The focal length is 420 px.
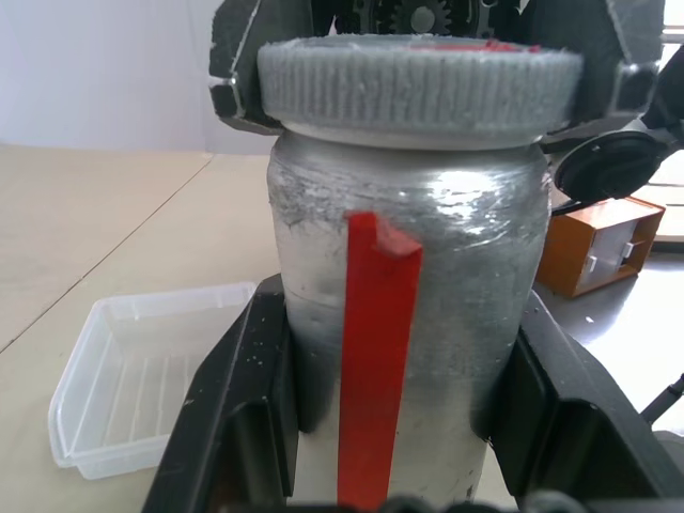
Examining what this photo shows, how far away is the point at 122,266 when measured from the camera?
0.383 m

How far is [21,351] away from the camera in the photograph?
28.3 centimetres

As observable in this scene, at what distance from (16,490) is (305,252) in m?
0.236

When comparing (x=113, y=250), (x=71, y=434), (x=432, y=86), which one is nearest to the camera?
(x=432, y=86)

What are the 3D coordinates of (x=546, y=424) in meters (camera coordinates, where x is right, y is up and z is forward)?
(0.029, -0.024, 0.060)

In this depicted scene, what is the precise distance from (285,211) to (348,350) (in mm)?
22

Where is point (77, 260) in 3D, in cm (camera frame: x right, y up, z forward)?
(-25.3, -0.1, 38.9)

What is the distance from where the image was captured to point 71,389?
211 millimetres

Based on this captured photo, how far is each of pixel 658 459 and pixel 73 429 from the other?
23.7cm

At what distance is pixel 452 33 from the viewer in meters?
0.095

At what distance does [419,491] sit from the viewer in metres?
0.078

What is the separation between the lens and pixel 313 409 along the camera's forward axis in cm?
7.5

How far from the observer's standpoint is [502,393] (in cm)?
7.2

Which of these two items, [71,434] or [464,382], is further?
[71,434]

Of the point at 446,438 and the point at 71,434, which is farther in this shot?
the point at 71,434

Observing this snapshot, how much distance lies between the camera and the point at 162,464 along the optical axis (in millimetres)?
56

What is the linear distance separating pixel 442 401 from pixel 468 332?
14 mm

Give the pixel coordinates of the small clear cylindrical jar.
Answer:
(401, 322)

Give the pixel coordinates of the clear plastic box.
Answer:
[144,374]
